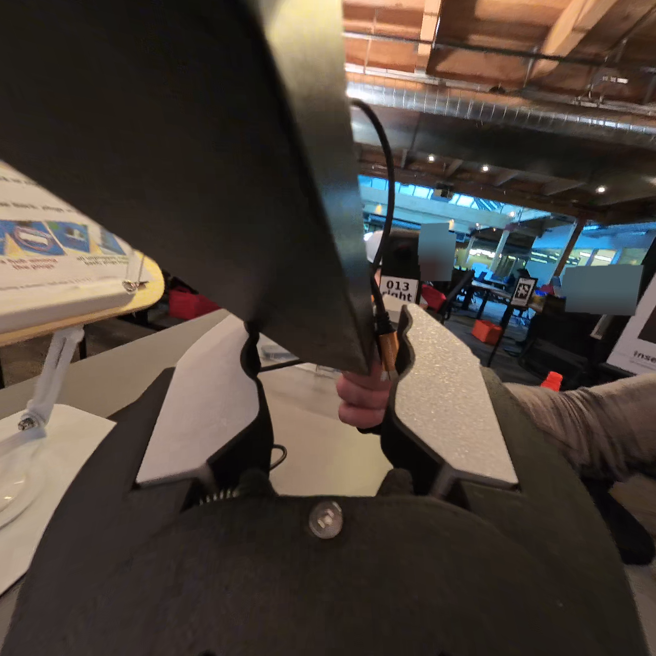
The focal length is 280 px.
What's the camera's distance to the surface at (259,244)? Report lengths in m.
0.05

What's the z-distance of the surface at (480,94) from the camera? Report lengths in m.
3.09

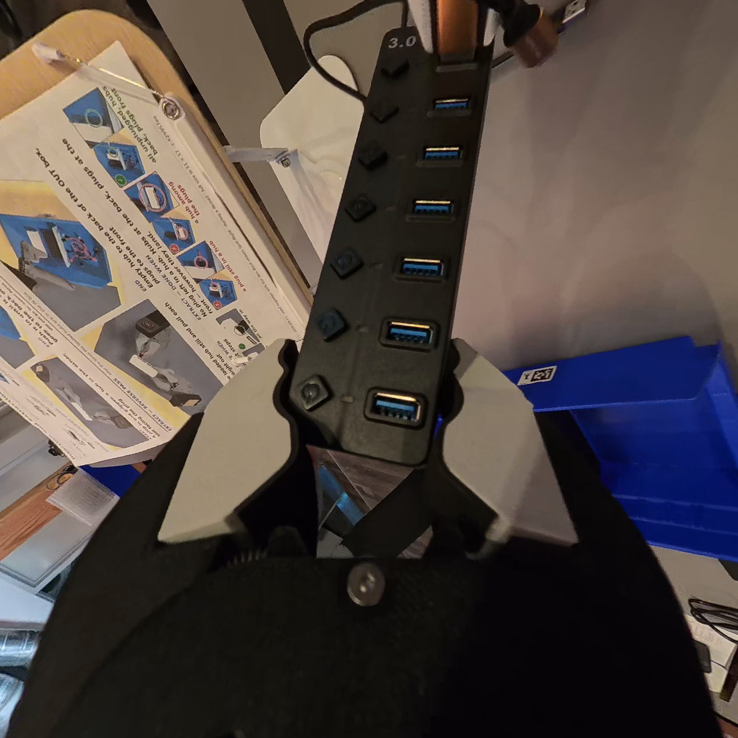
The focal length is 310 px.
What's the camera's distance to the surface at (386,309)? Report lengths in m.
0.10

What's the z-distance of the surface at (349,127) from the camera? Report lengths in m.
0.33

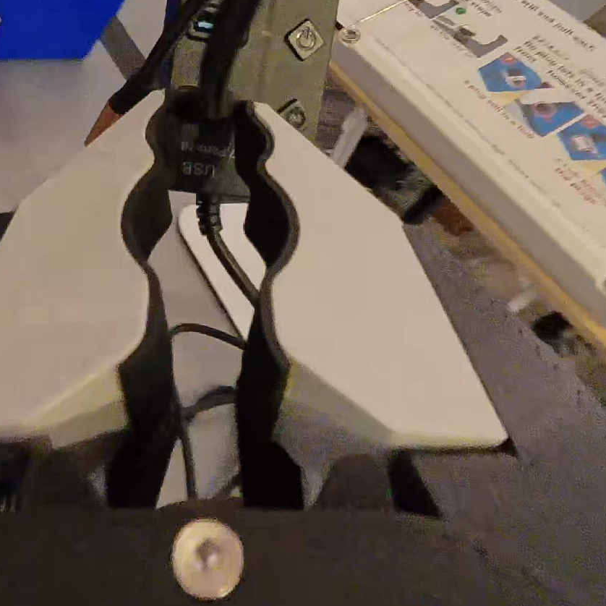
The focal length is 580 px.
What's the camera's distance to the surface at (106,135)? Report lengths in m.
0.11

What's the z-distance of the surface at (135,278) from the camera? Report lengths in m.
0.08

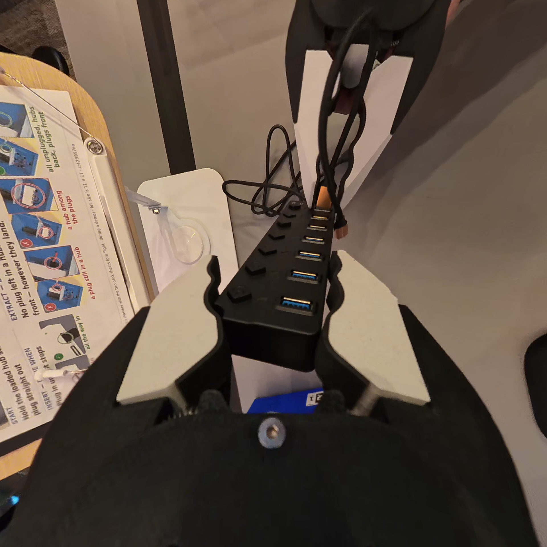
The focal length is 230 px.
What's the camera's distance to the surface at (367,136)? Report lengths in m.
0.16

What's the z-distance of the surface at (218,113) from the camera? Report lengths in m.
0.34

